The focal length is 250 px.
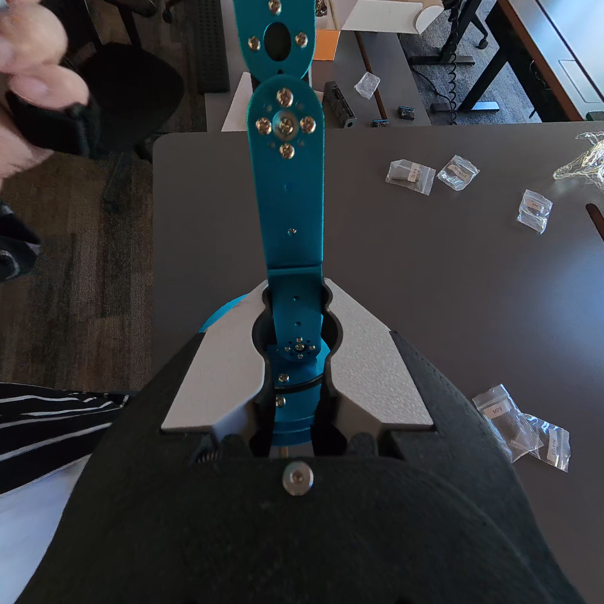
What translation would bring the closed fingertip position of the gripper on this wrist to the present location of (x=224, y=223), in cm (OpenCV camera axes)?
(-9.0, -7.9, 14.4)

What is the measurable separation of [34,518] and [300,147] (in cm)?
39.3

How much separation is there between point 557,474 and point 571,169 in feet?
1.290

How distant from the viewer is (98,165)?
1502 mm

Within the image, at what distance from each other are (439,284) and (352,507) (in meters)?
0.306

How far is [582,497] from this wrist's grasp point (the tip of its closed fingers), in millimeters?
359

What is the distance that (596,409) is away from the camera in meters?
0.277

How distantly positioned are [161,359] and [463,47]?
3.347 meters

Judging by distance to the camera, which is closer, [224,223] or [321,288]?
[321,288]

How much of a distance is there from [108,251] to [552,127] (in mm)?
1721

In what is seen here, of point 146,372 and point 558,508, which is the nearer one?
point 558,508

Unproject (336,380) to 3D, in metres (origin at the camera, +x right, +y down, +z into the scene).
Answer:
(0.010, 0.023, 0.075)

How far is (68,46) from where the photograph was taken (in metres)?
1.068

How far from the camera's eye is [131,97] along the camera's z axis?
1.097 meters

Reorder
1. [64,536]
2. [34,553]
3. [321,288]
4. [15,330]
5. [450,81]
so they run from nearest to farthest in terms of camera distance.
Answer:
[64,536], [321,288], [34,553], [15,330], [450,81]

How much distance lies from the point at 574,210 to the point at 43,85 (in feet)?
1.836

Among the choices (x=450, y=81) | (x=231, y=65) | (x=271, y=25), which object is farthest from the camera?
(x=450, y=81)

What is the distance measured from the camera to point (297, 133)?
8.4 centimetres

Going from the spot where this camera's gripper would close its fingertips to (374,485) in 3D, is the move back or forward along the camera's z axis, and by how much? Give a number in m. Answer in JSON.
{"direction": "back", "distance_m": 0.104}

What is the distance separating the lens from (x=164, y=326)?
10.14 inches

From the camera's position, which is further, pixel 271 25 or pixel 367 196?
pixel 367 196

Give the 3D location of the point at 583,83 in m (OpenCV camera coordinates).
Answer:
(1.210, -0.937, 1.088)

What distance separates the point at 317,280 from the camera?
116 mm

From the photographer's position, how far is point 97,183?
1.466 m

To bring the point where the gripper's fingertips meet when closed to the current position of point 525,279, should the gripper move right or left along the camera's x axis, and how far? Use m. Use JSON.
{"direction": "right", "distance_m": 0.281}

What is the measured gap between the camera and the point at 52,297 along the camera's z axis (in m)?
1.263

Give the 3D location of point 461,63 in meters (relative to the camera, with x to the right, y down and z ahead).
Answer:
(1.318, -1.976, 2.096)
